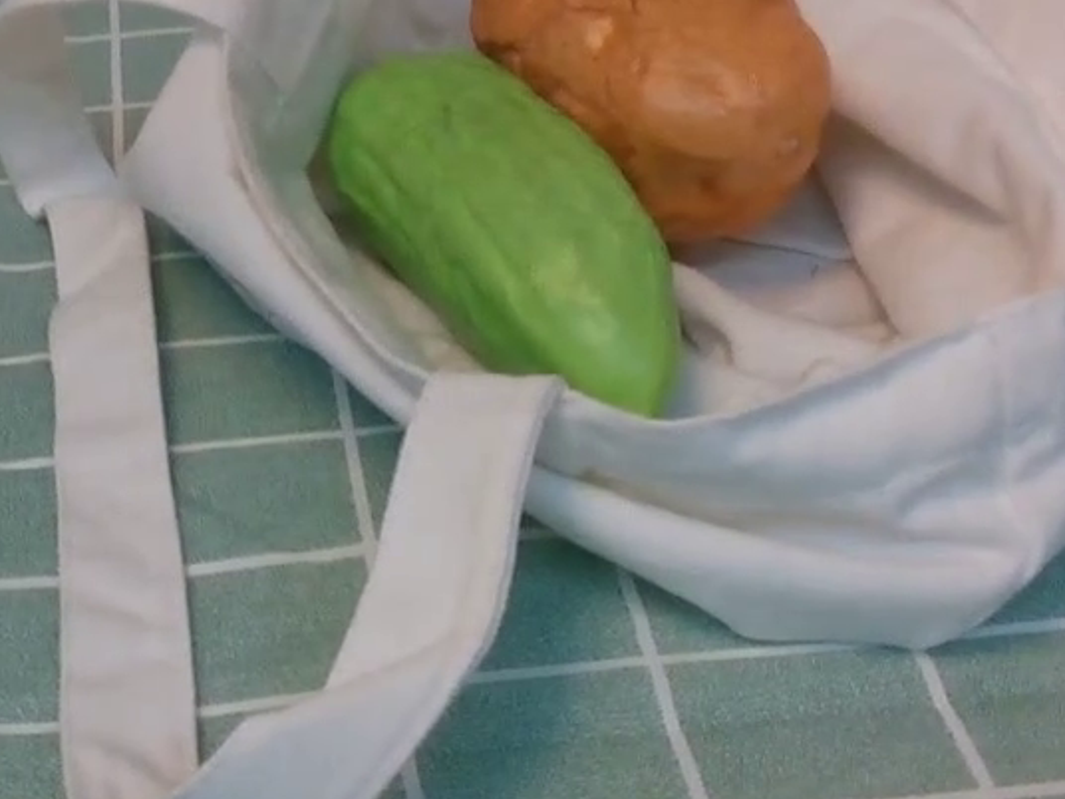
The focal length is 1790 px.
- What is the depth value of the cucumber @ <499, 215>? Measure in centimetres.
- About 34.6 centimetres.
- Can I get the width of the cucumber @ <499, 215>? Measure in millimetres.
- About 45 millimetres.
